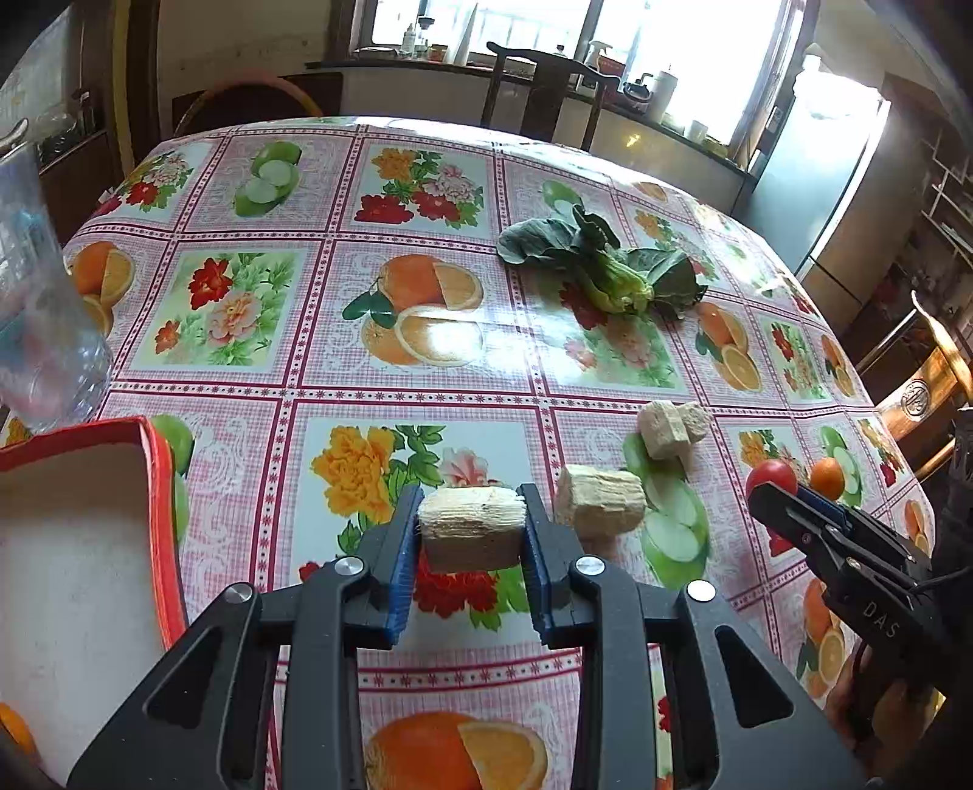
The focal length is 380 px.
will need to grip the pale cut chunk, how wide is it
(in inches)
1.1 inches
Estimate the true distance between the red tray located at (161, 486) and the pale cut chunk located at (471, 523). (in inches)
4.4 inches
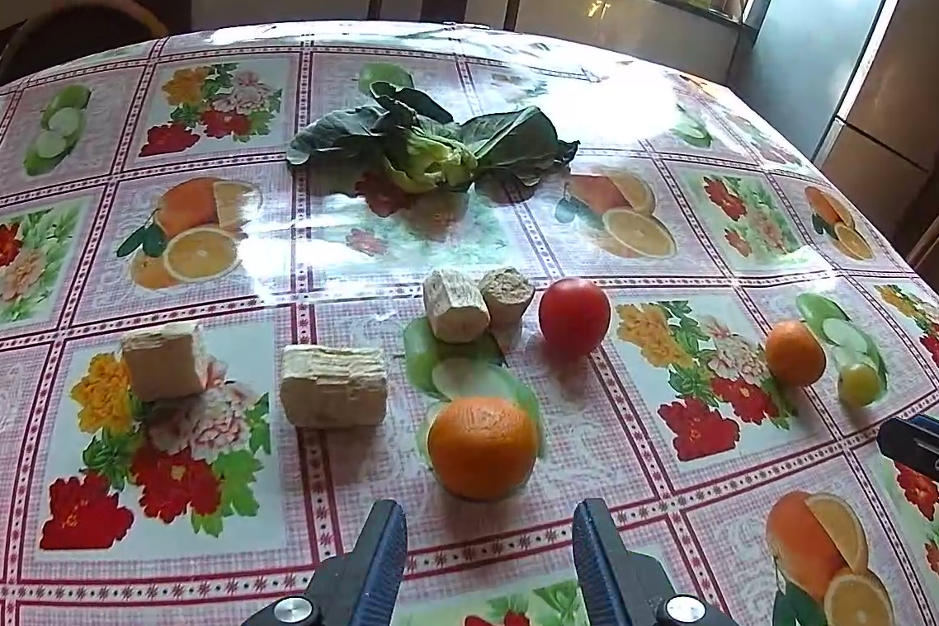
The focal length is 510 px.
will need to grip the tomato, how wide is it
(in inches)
1.2 inches
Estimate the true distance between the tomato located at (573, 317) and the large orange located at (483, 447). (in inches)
3.1 inches
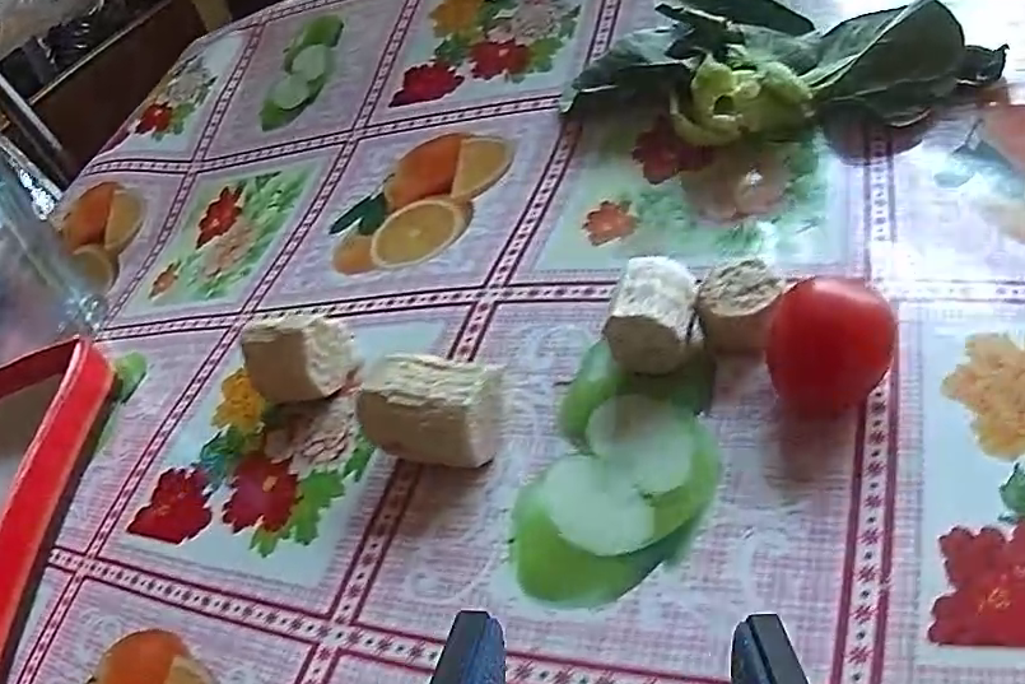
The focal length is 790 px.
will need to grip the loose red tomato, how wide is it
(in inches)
1.2 inches
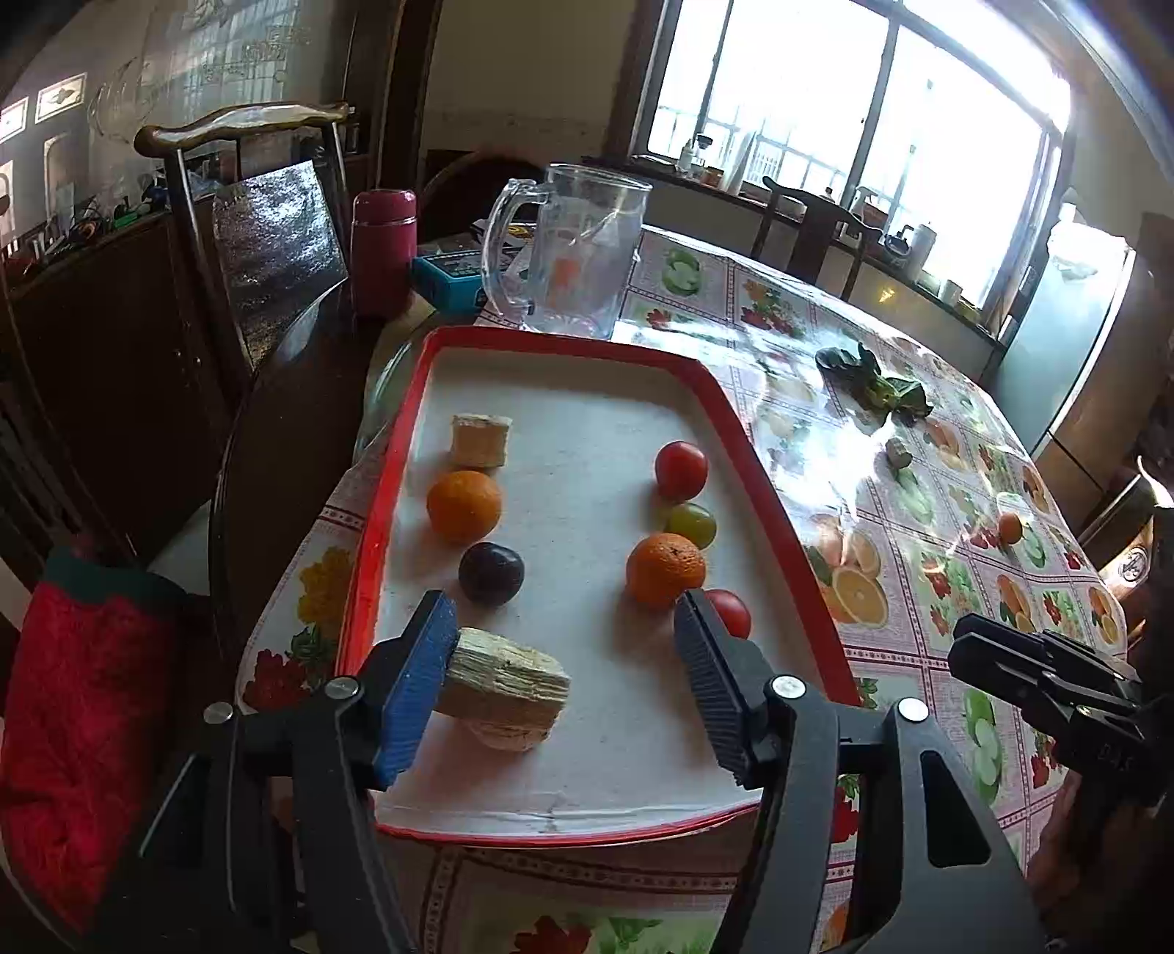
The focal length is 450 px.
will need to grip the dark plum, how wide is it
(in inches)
1.1 inches
